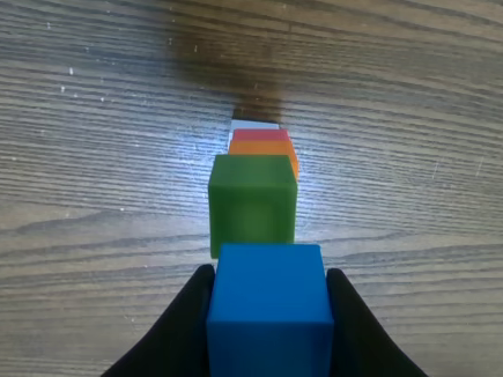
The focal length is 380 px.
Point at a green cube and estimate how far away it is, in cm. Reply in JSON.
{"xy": [252, 186], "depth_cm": 11.4}
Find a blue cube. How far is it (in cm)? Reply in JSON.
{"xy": [271, 319], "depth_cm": 7.5}
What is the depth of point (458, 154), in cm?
21.8
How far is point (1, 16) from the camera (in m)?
0.18
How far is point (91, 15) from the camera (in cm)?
18.5
